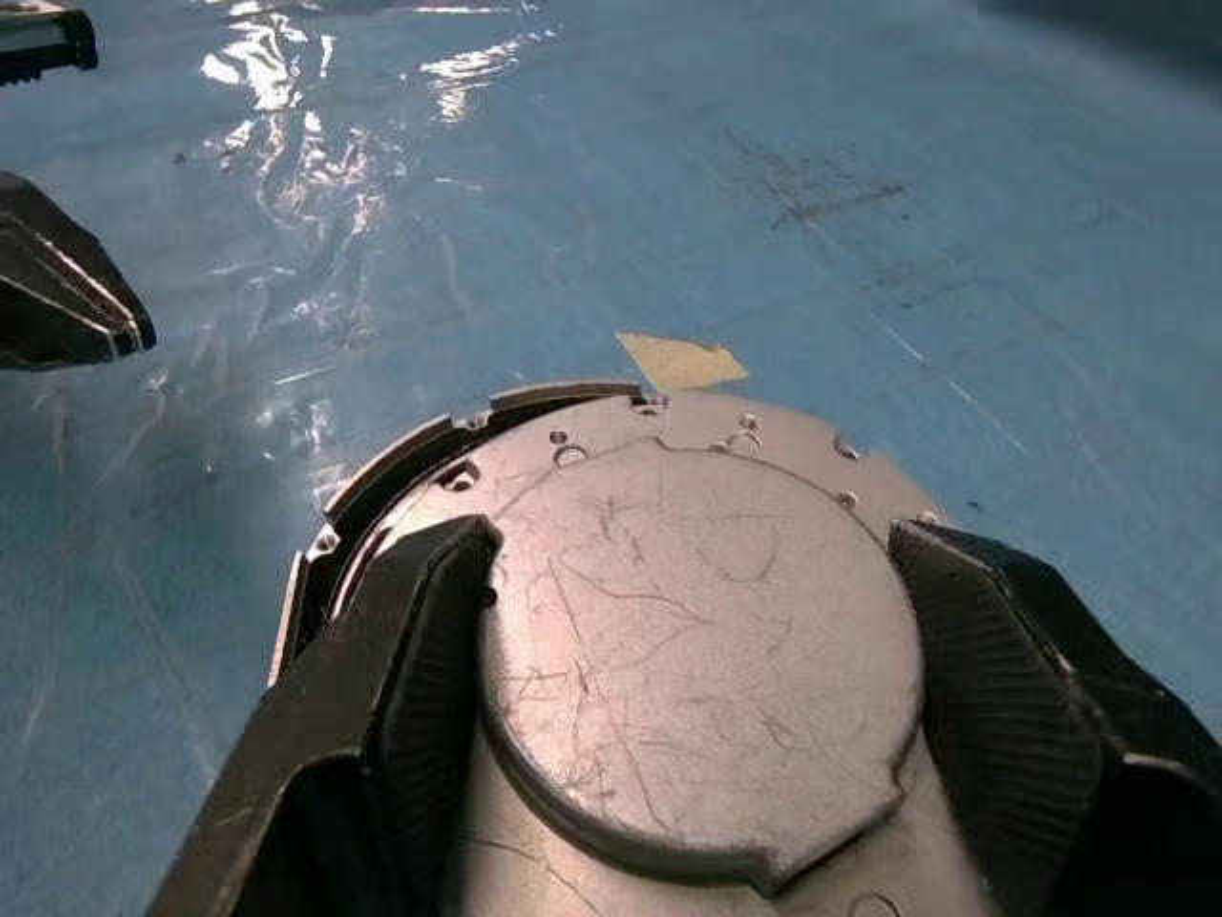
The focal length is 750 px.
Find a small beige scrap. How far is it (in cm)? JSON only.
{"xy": [673, 363], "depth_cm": 19.5}
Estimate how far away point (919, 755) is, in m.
0.086
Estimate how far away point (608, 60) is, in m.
0.347
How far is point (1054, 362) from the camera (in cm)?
19.3
